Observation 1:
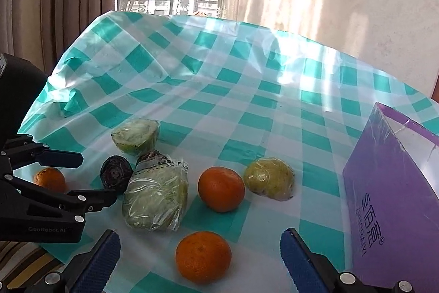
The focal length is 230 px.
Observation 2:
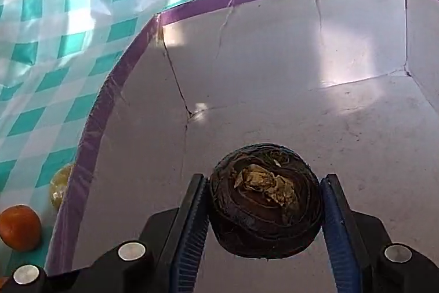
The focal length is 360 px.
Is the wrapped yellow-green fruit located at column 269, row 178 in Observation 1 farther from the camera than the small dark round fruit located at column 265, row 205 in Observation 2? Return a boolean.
true
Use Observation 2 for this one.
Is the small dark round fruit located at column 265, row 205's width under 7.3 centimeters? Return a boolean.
true
